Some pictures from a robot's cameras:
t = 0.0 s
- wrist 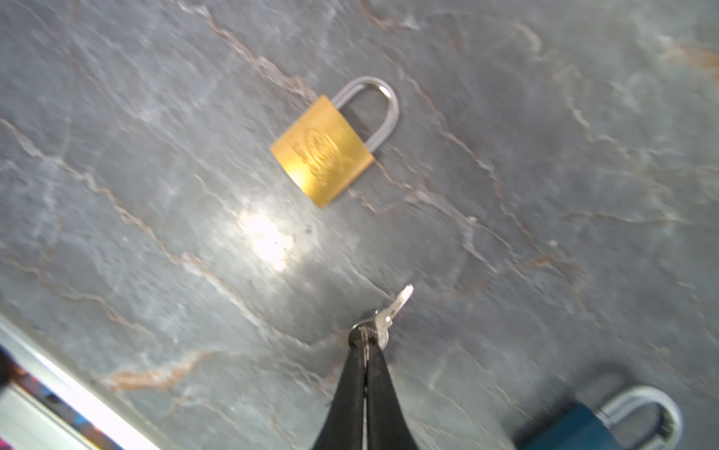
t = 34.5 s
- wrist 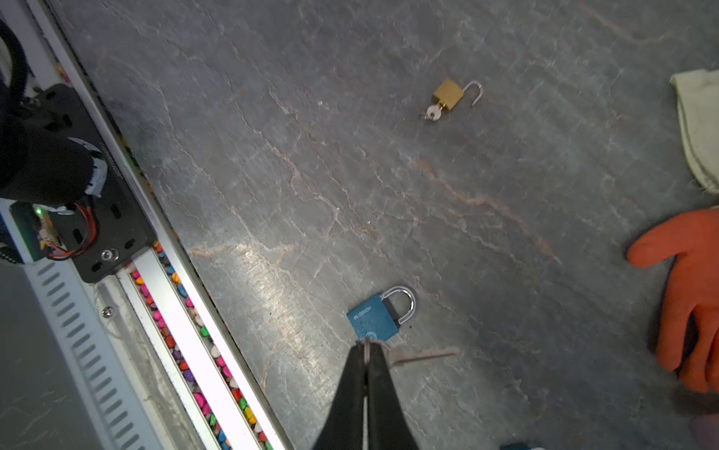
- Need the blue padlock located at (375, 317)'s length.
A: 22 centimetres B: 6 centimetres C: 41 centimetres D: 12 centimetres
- B
